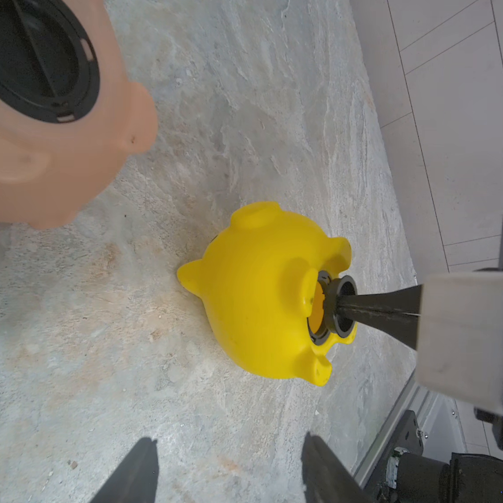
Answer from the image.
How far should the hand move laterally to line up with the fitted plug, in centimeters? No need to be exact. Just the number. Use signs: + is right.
-7
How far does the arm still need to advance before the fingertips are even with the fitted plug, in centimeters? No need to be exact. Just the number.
6
